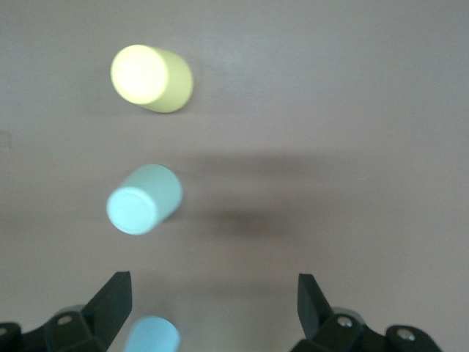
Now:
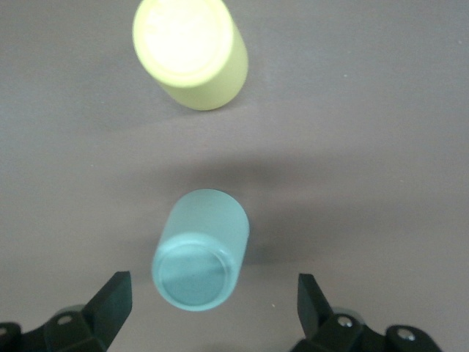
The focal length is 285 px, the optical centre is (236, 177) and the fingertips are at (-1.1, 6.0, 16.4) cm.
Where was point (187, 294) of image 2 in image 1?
[126, 222]
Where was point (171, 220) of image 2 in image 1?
[126, 179]
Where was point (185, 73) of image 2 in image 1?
[139, 96]
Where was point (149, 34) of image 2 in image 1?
[120, 73]
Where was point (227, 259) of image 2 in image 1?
[152, 206]
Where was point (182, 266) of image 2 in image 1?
[124, 204]
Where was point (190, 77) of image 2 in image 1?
[142, 99]
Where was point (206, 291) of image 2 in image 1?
[136, 221]
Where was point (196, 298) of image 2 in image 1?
[130, 225]
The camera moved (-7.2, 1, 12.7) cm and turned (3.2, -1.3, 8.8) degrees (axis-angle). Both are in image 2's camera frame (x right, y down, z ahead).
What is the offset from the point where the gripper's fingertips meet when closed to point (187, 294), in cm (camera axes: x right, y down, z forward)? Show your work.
Same point in image 1: (126, 222)
Lens distortion: small
Corrected for the turn = (126, 222) rotated by (-3.2, 1.3, -8.8) degrees = (141, 254)
Parallax in x = 141 - 187 = -46 px
Pixels from centre = 141 - 236 = -95 px
Depth = (focal length × move right - pixels from centre × move ahead) / parallax = (285 × (-7.2) - (-95) × 12.7) / (-46) = (-2052 - (-1206.5)) / (-46) = -845.5 / (-46) = 18.4 cm
Right of the camera = (x - centre x) × depth / focal length = (187 - 236) × 18.4 / 285 = -3.2 cm
Down from the camera = (y - centre y) × depth / focal length = (294 - 177) × 18.4 / 285 = 7.6 cm
Offset = (right, down, depth) - fingertips = (-3.2, 7.6, 18.4) - (-1.1, 6.0, 16.4) = (-2.1, 1.6, 2.0) cm
Between the fingers? no
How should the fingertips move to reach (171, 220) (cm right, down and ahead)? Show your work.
Same point in image 1: (126, 179)
Lens distortion: small
Corrected for the turn = (126, 179) rotated by (-3.2, 1.3, -8.8) degrees = (136, 211)
Parallax in x = 136 - 171 = -35 px
Pixels from centre = 136 - 236 = -100 px
Depth = (focal length × move right - pixels from centre × move ahead) / parallax = (285 × (-7.2) - (-100) × 12.7) / (-35) = (-2052 - (-1270)) / (-35) = -782 / (-35) = 22.3 cm
Right of the camera = (x - centre x) × depth / focal length = (171 - 236) × 22.3 / 285 = -5.1 cm
Down from the camera = (y - centre y) × depth / focal length = (220 - 177) × 22.3 / 285 = 3.4 cm
Offset = (right, down, depth) - fingertips = (-5.1, 3.4, 22.3) - (-1.1, 6.0, 16.4) = (-4.0, -2.6, 5.9) cm
Between the fingers? no
